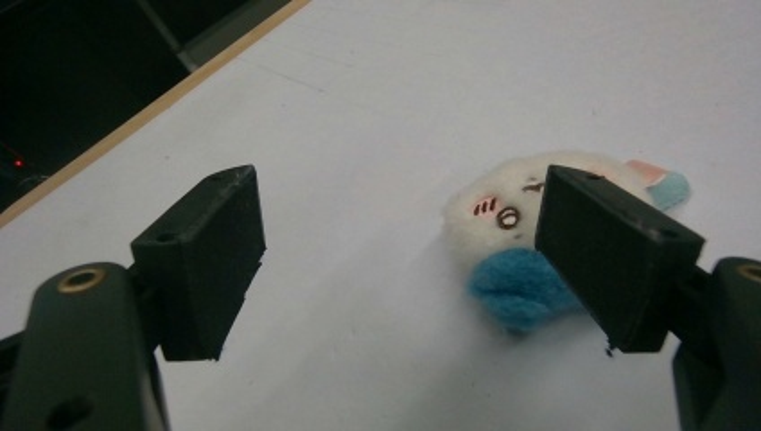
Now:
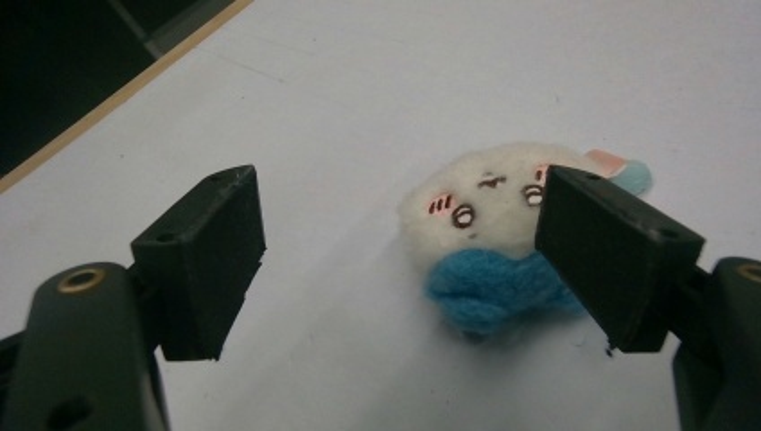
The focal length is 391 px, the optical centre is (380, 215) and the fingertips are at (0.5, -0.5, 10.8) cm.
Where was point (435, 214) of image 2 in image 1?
[480, 216]
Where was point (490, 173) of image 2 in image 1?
[534, 178]
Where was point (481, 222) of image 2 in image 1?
[525, 223]
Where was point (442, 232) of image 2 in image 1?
[487, 232]
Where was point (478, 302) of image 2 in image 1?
[521, 299]
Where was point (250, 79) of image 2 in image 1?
[290, 88]
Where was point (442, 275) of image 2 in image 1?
[487, 273]
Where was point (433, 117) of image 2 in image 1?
[472, 127]
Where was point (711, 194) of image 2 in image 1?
[750, 206]
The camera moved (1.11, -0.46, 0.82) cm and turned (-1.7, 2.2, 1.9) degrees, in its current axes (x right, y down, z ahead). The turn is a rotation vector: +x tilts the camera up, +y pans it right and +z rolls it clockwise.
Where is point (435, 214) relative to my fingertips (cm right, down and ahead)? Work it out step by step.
Match in image 1: (480, 216)
Lens distortion: small
Without the rotation = (480, 216) rotated by (1.7, -2.2, -1.9) degrees = (464, 201)
Disparity in x = 464 - 435 = 29 px
Pixels from centre = 464 - 380 = 84 px
Depth = (focal length · move right - pixels from centre · move ahead) / disparity = (391 · 1.11 - 84 · 0.82) / 29 = (434.01 - 68.88) / 29 = 365.13 / 29 = 12.6 cm
Right of the camera = (x - centre x) · depth / focal length = (435 - 380) · 12.6 / 391 = 1.8 cm
Down from the camera = (y - centre y) · depth / focal length = (214 - 215) · 12.6 / 391 = 0.0 cm
From the fingertips = (right, down, depth) - fingertips = (1.8, 0.0, 12.6) - (0.5, -0.5, 10.8) = (1.3, 0.5, 1.8) cm
Would closing now pinch that exact spot? no
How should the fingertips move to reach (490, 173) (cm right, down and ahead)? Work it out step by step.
Match in image 1: (534, 178)
Lens distortion: small
Without the rotation = (534, 178) rotated by (1.7, -2.2, -1.9) degrees = (516, 162)
Disparity in x = 516 - 490 = 26 px
Pixels from centre = 516 - 380 = 136 px
Depth = (focal length · move right - pixels from centre · move ahead) / disparity = (391 · 1.11 - 136 · 0.82) / 26 = (434.01 - 111.52) / 26 = 322.49 / 26 = 12.4 cm
Right of the camera = (x - centre x) · depth / focal length = (490 - 380) · 12.4 / 391 = 3.5 cm
Down from the camera = (y - centre y) · depth / focal length = (173 - 215) · 12.4 / 391 = -1.3 cm
From the fingertips = (right, down, depth) - fingertips = (3.5, -1.3, 12.4) - (0.5, -0.5, 10.8) = (3.0, -0.8, 1.6) cm
Would closing now pinch that exact spot? no
